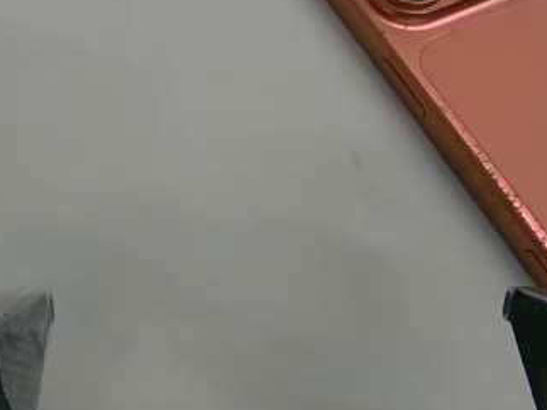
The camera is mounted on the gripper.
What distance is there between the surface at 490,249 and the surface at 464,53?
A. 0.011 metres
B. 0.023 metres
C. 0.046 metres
C.
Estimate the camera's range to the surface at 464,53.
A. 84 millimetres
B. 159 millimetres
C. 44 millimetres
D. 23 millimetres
B.
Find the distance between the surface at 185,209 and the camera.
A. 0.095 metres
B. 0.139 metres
B.
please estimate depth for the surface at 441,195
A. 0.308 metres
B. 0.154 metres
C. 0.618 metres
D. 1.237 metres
B.
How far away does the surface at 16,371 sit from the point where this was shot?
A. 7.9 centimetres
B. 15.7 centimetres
A.
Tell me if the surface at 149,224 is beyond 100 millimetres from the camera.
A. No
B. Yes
B.
